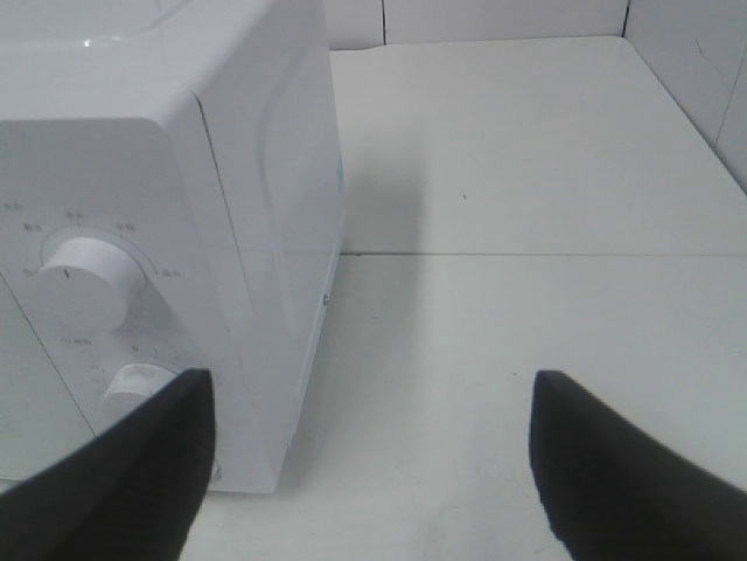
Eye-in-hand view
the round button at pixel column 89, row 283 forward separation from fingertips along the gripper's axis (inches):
4
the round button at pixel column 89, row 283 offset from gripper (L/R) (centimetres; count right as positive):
-11
